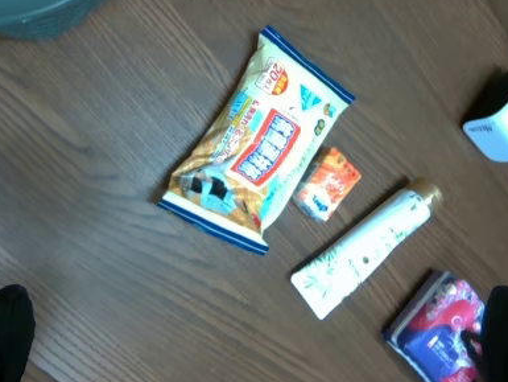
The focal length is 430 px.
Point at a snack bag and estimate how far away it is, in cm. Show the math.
Pixel: (235, 181)
Endpoints: (208, 232), (306, 60)
Size in the image = sqrt((306 - 208)**2 + (232 - 60)**2) = 198 px
Actual size ~ 21.7 cm
Depth = focal length * actual size / size in the image = 430 * 21.7 / 198 = 47.1 cm
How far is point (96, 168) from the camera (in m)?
0.427
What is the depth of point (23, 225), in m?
0.404
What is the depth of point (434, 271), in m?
0.591
